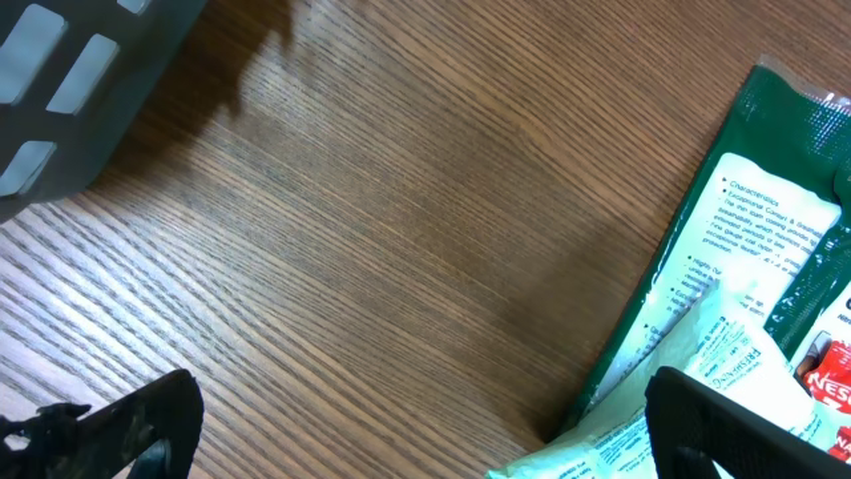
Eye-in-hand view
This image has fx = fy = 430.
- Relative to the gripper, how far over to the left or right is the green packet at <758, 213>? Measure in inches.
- 5.4 in to the right.
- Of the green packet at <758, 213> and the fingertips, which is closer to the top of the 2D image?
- The green packet at <758, 213> is closer to the top edge than the fingertips.
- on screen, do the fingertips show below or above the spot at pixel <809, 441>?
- The fingertips appear above the spot at pixel <809, 441> in the frame.
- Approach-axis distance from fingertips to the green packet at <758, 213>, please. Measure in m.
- Looks like 0.092 m.
